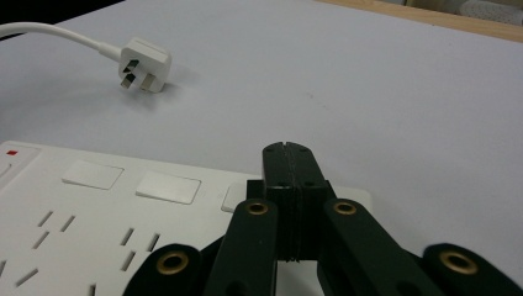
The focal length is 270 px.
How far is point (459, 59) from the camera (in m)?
0.225
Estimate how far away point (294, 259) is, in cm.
8.0
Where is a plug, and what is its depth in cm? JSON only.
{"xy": [144, 67], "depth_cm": 21.1}
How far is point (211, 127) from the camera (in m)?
0.192
